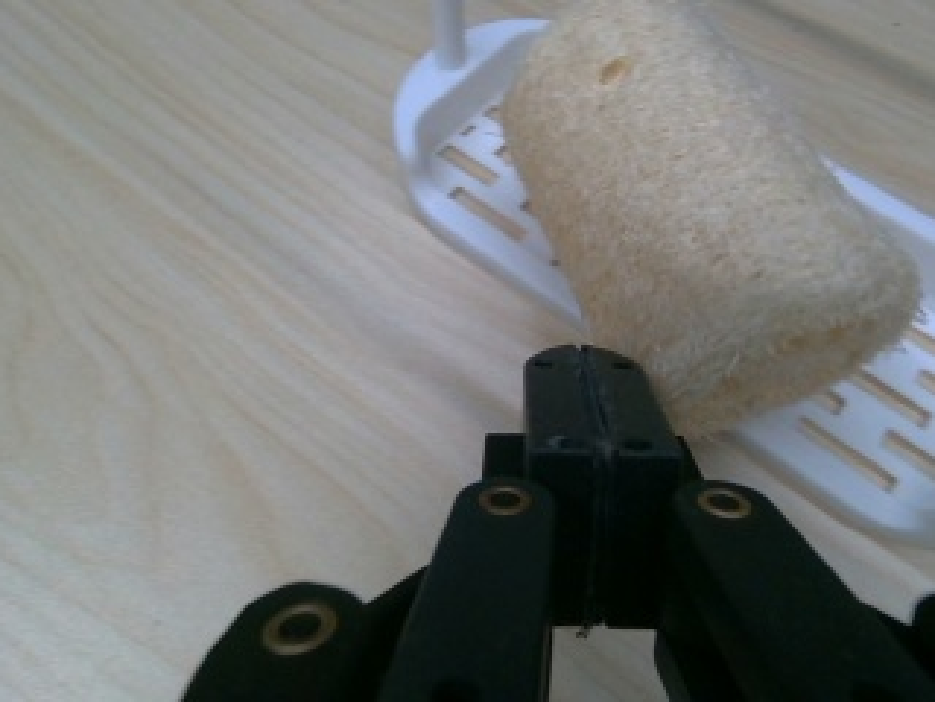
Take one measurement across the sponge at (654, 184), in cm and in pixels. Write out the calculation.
Real span ≈ 8.3 cm
Edge pixels: (534, 43), (824, 384)
Apparent span = √((824 - 534)² + (384 - 43)²) = 448 px
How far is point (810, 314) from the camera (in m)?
0.10
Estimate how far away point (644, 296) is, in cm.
9.1
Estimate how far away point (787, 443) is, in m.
0.13
